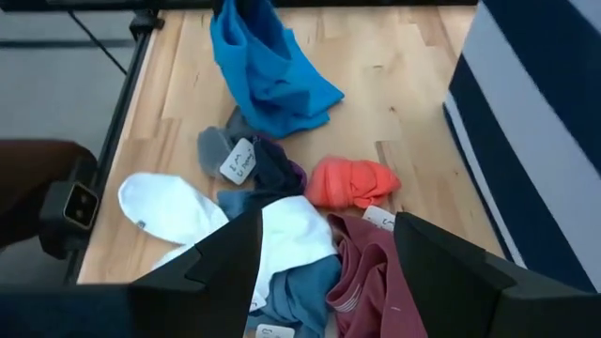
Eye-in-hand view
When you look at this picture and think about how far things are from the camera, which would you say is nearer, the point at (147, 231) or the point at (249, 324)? The point at (249, 324).
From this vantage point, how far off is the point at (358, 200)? 36.1 cm.
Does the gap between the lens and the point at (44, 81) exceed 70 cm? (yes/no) Yes.
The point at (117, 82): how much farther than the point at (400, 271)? 121.9 cm.
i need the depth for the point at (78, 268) 33.9 cm.
